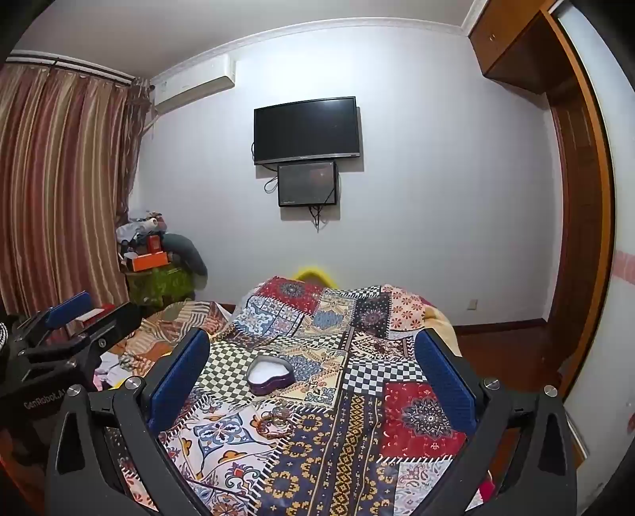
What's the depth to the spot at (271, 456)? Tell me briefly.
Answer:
It's roughly 0.25 m from the lens.
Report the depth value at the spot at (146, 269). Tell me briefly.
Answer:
I'd estimate 1.50 m.
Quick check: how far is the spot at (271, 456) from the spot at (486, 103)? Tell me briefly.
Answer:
My estimate is 2.19 m.
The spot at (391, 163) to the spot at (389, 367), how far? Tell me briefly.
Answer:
Somewhere around 1.36 m.
